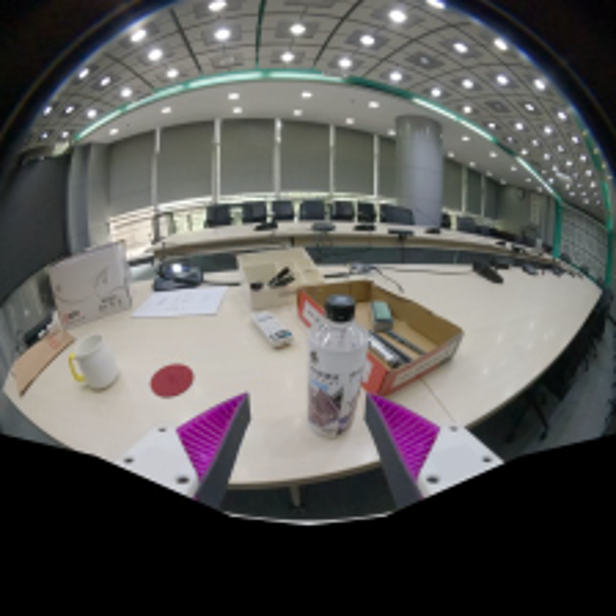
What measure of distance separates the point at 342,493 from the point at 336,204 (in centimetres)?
550.4

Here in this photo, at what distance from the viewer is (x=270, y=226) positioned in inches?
80.17

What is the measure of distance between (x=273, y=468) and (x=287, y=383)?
16.3 centimetres

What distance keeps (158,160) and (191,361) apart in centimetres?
546.4

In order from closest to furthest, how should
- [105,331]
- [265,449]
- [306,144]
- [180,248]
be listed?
[265,449] → [105,331] → [180,248] → [306,144]

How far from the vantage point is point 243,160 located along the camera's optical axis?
14.570 feet

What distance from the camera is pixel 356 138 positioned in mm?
5086

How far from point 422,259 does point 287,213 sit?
132.74 inches

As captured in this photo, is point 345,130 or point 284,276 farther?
point 345,130

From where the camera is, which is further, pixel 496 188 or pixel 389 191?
pixel 496 188

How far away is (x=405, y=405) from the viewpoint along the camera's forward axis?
1.116 feet

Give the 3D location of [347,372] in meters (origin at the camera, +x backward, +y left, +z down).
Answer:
(-0.241, -0.040, 0.068)

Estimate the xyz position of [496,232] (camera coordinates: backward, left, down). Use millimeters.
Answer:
(-6984, -7446, -2962)

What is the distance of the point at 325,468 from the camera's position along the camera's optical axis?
9.75 inches

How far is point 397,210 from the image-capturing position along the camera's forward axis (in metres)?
3.333

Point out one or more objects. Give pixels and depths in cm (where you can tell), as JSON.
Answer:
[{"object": "white cup", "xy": [94, 361]}, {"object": "white board", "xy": [92, 281]}, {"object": "big pale tabletop", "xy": [496, 345], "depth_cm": 47.2}, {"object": "open cardboard box", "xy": [430, 334], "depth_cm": 50.4}, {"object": "thick grey pillar", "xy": [422, 171], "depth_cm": 368.0}, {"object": "water bottle", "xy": [336, 372]}]

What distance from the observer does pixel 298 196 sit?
5.281 m

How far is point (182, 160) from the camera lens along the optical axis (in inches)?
152.66
